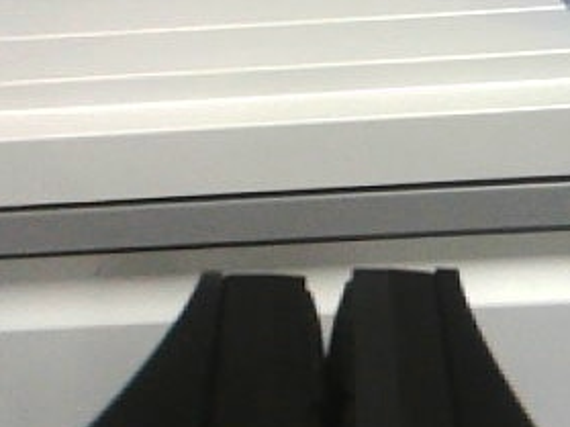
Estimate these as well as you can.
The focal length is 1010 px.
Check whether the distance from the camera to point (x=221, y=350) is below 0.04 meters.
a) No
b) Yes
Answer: a
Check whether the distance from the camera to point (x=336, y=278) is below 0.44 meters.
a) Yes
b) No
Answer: a
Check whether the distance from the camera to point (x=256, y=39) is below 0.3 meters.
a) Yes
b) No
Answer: b
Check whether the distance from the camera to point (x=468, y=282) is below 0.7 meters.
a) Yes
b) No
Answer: a
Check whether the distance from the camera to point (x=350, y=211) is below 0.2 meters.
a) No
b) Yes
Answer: a
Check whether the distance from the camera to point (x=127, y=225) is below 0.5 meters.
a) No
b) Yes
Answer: b
